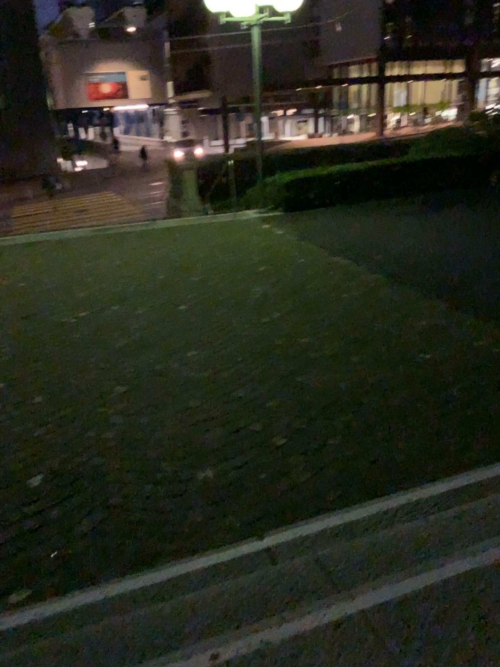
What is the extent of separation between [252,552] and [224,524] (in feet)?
1.18

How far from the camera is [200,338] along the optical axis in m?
4.76

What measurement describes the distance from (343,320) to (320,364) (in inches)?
37.3

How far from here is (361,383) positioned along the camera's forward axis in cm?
379

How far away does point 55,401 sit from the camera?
3775 mm

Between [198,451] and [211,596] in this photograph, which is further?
[198,451]

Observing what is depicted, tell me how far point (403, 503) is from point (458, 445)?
878 mm

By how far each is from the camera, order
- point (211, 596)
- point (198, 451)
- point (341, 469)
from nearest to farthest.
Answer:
point (211, 596) < point (341, 469) < point (198, 451)

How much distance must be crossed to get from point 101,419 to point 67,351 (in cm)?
128

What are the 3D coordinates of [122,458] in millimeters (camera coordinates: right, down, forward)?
(-706, 738, 3100)

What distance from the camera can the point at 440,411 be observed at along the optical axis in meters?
3.36

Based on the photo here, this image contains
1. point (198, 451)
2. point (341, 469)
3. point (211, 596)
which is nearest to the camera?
point (211, 596)

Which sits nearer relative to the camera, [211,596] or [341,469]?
[211,596]

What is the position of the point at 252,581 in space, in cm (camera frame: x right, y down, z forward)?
(1, 85, 185)

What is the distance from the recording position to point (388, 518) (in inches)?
90.9

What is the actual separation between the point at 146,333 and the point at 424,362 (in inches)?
93.6

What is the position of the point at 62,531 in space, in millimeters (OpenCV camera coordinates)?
(-859, 945, 2559)

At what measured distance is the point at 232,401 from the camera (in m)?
3.68

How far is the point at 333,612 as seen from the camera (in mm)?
1595

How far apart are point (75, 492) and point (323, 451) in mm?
1326

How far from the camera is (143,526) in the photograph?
256 centimetres

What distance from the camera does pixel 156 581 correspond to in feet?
6.26
